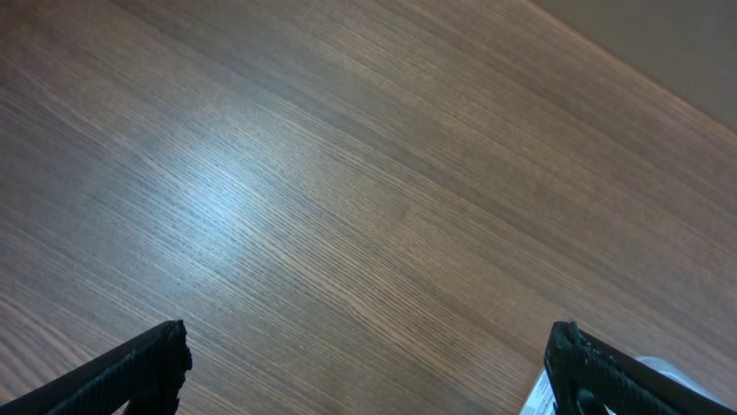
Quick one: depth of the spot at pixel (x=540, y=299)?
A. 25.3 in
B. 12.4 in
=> B.
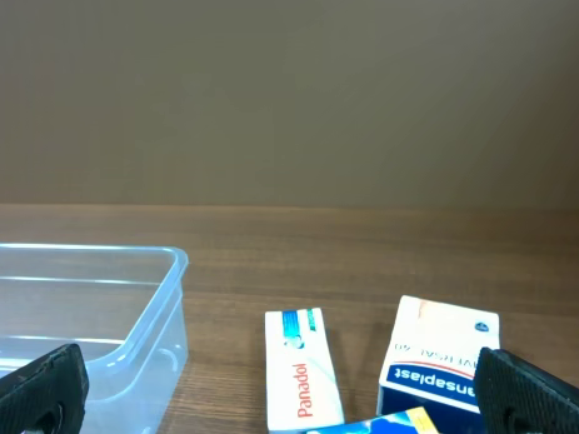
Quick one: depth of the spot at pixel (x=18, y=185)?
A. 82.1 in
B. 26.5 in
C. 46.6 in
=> B.
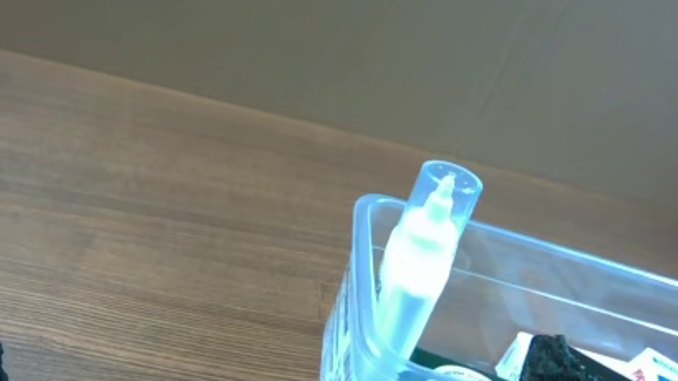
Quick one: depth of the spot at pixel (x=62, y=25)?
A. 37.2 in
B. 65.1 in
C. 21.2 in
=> C.
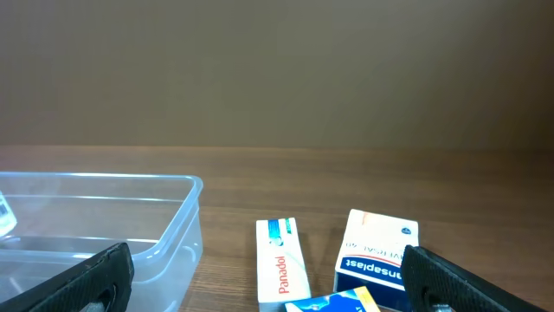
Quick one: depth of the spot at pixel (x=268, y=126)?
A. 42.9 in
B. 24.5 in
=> B.
